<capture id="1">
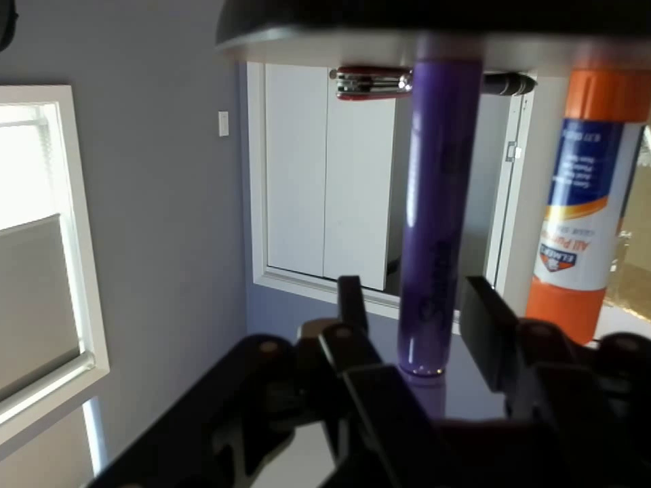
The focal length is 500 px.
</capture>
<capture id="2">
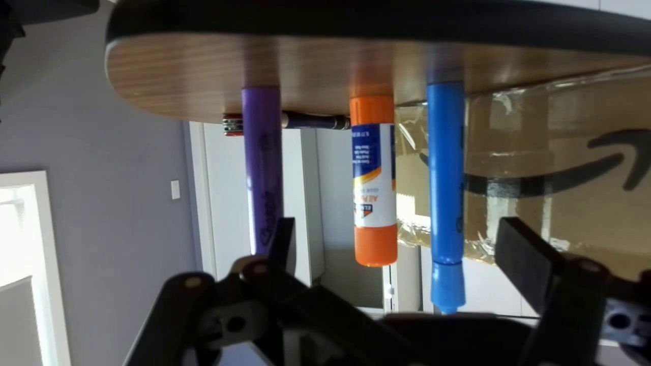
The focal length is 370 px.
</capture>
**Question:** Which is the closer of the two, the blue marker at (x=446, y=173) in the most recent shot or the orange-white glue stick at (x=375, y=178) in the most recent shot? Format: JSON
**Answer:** {"value": "blue marker"}

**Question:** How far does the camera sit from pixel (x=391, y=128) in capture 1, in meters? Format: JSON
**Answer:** {"value_m": 2.30}

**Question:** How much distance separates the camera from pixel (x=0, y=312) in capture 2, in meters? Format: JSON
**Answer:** {"value_m": 1.43}

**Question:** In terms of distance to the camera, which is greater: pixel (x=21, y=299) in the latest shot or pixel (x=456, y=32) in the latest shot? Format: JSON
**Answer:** {"value": "pixel (x=21, y=299) in the latest shot"}

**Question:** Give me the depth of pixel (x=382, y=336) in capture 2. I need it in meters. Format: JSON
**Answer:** {"value_m": 0.08}

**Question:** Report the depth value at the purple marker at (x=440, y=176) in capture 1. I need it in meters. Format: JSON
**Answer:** {"value_m": 0.13}

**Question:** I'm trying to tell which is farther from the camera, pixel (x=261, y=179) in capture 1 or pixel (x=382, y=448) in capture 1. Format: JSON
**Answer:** {"value": "pixel (x=261, y=179) in capture 1"}

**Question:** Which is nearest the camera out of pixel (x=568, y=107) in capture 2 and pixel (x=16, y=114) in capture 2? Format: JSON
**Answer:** {"value": "pixel (x=568, y=107) in capture 2"}

